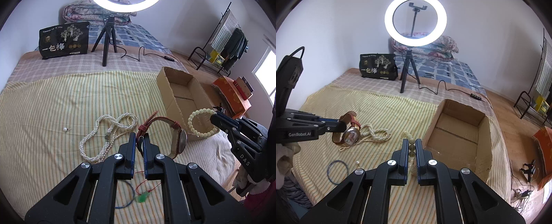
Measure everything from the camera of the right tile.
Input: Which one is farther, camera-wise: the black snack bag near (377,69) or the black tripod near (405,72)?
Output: It would be the black snack bag.
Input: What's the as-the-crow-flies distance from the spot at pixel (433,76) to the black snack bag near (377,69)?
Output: Estimated: 373 millimetres.
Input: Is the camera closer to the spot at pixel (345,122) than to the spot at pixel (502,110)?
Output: Yes.
